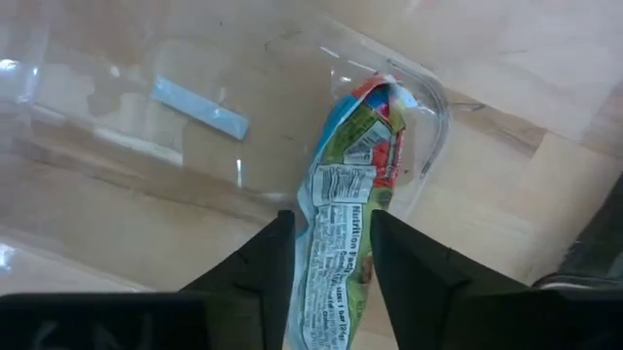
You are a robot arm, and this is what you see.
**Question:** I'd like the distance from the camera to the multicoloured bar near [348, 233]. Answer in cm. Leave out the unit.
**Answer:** 12.5

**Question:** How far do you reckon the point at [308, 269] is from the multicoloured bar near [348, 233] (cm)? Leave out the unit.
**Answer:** 2.1

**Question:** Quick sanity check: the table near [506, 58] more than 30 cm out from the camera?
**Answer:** No

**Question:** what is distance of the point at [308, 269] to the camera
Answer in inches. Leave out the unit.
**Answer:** 5.0

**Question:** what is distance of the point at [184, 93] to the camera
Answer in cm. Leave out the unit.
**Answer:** 13.6

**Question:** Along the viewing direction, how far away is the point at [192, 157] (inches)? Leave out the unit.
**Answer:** 5.6

